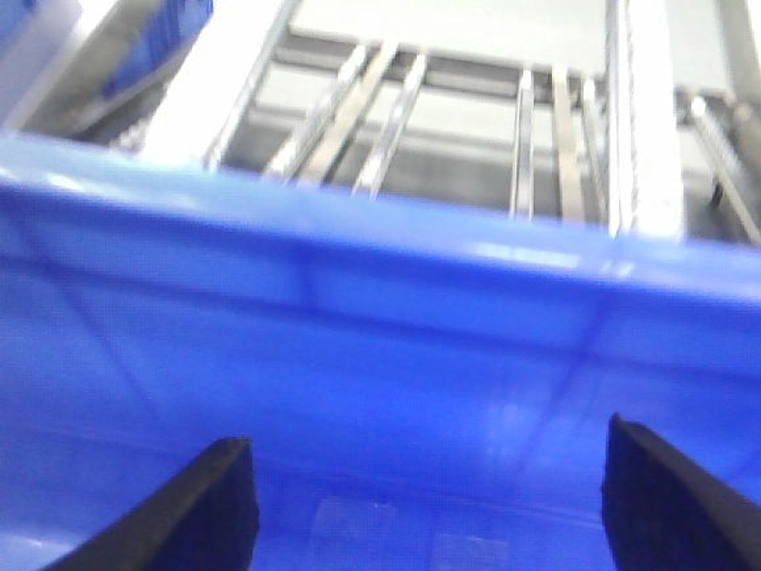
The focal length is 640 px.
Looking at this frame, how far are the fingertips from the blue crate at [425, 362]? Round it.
About 0.06 m straight-line.
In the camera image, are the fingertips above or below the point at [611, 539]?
In the camera image, the fingertips are above the point at [611, 539].
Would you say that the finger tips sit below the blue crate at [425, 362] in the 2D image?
Yes.
